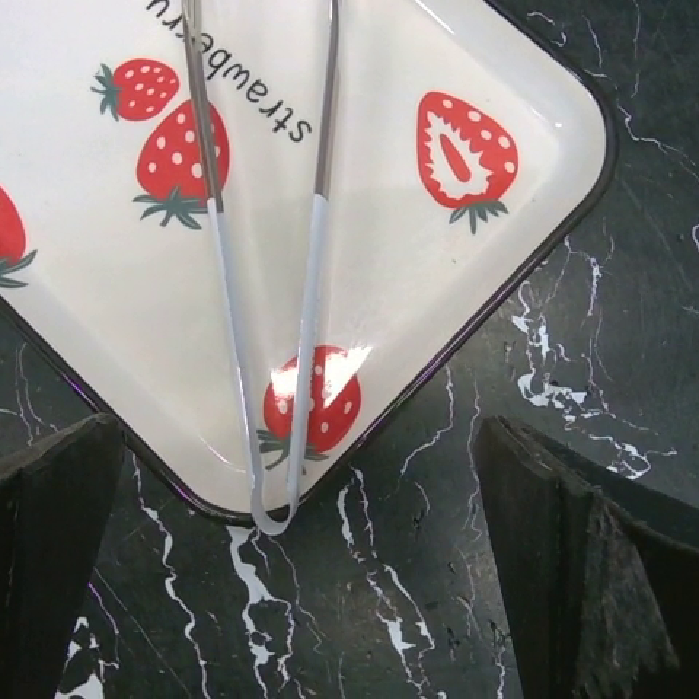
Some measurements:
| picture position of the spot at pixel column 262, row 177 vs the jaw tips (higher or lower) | higher |
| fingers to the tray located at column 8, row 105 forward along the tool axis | 22.3 cm |
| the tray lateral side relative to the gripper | left |
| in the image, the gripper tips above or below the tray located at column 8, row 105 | below |
